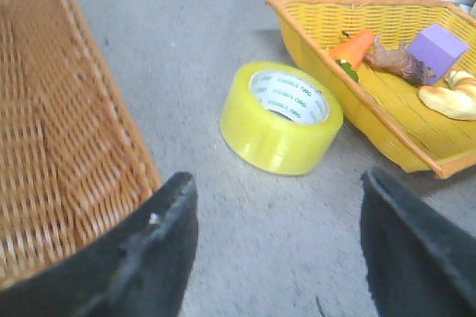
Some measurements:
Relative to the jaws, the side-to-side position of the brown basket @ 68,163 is 14 centimeters left.
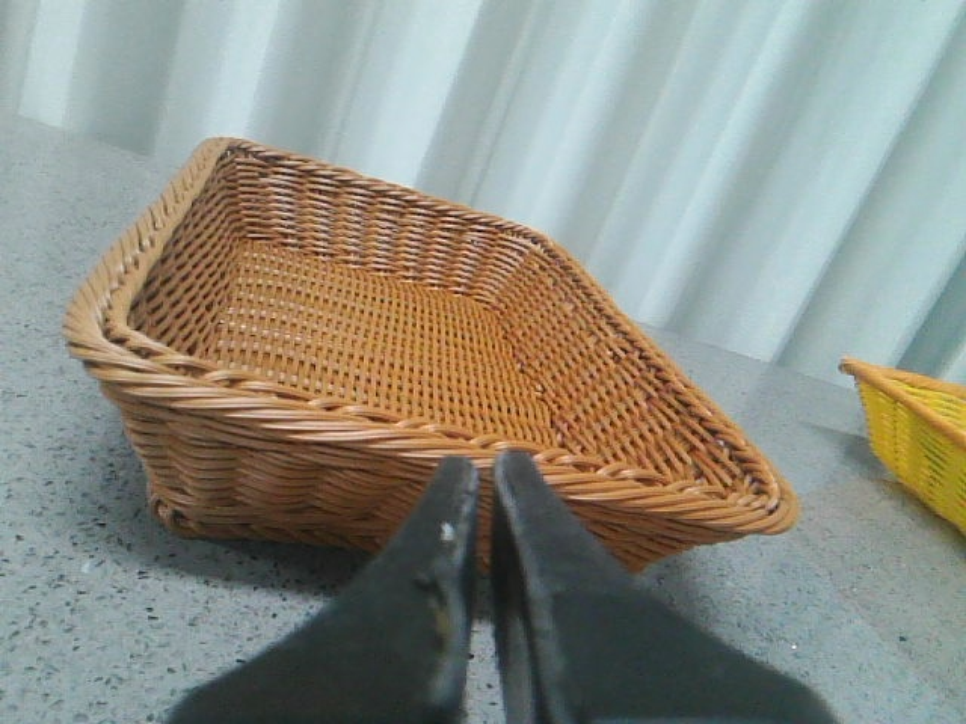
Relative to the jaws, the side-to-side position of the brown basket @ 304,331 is 8 centimeters left.
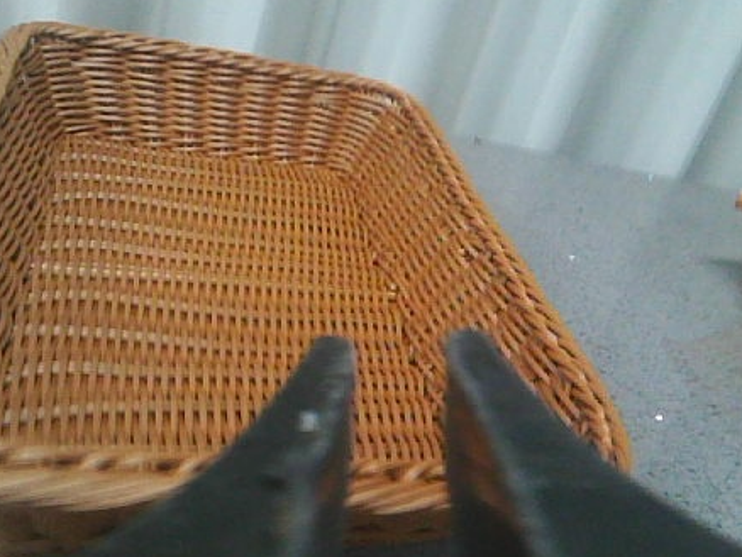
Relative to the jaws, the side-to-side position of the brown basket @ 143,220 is 12 centimeters left.
